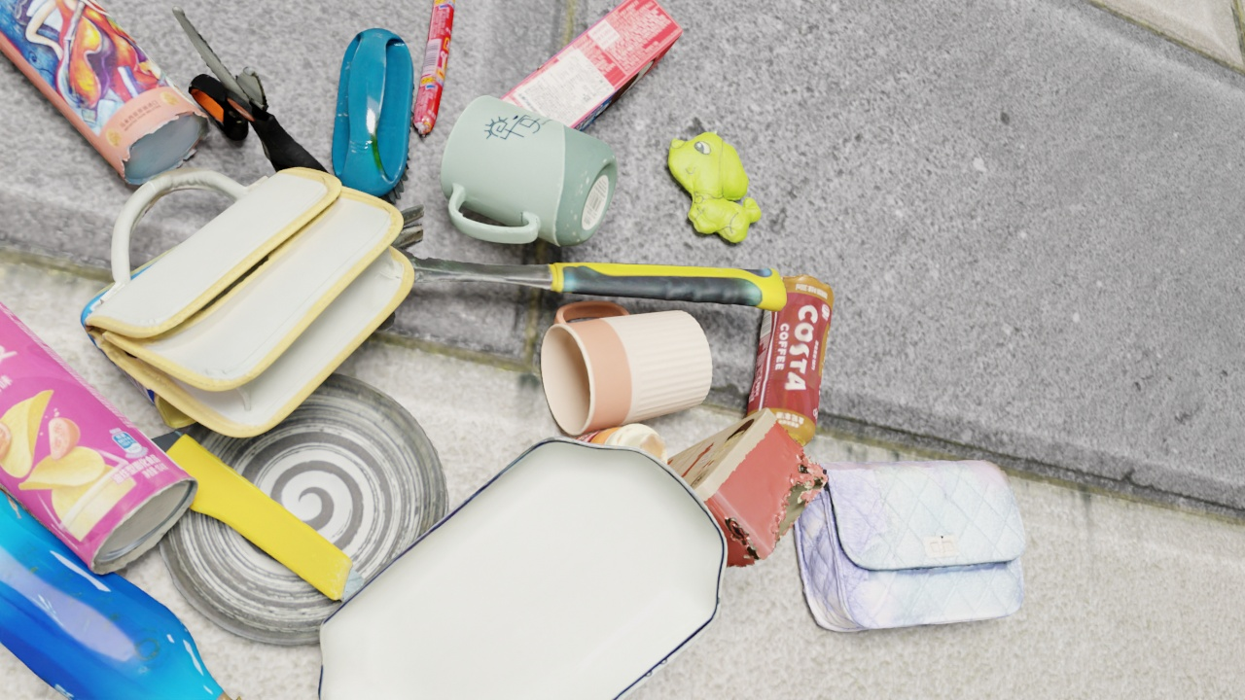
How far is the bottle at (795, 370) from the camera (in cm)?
74.6
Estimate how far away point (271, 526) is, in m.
0.543
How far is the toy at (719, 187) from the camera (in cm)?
79.8
